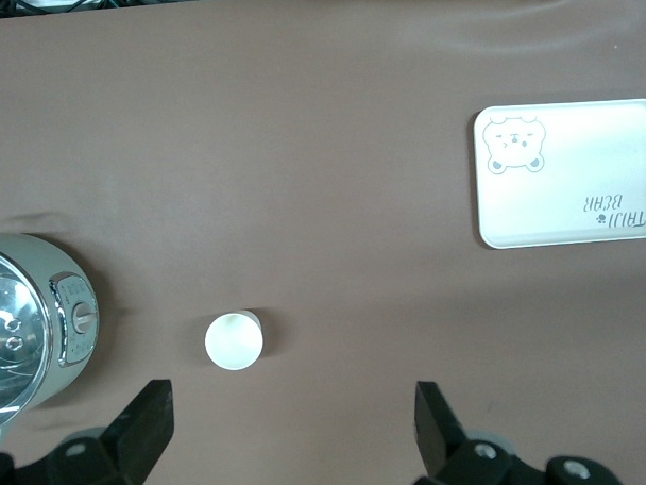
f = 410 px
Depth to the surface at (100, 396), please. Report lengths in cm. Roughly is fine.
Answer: I'd say 62 cm.
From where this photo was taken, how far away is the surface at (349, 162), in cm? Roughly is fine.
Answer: It's about 64 cm away.
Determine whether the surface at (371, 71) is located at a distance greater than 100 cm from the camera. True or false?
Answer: false
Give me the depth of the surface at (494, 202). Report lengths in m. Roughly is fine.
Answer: 0.65 m from the camera.
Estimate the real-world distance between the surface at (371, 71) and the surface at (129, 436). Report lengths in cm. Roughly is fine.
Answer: Somewhere around 62 cm.
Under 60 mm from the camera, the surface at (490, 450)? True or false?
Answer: false
